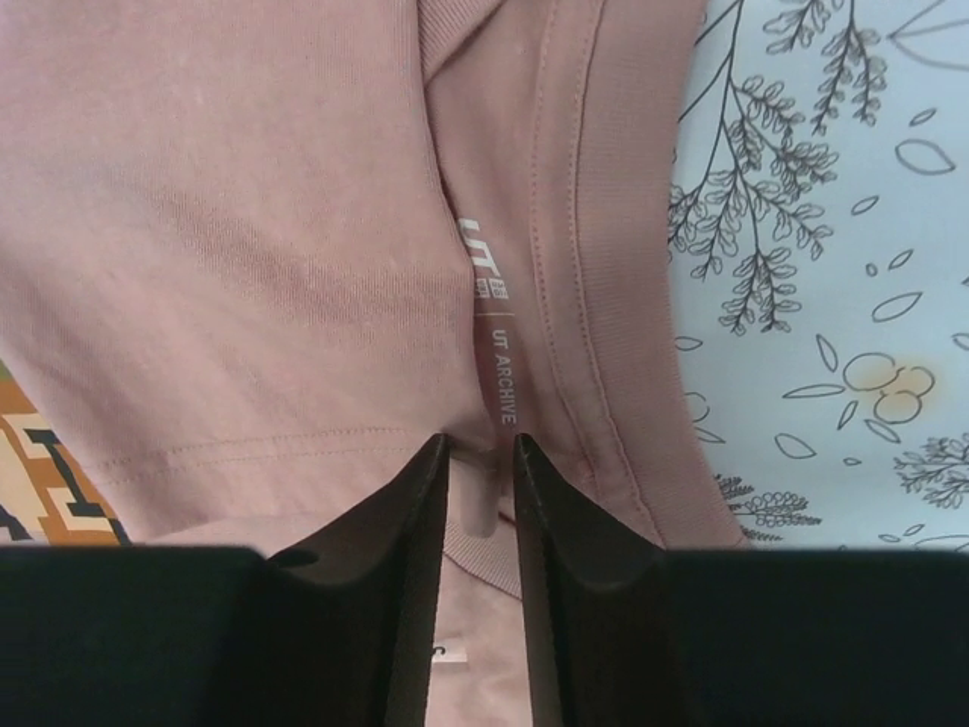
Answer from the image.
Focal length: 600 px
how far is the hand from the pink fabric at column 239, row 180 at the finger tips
88 millimeters.
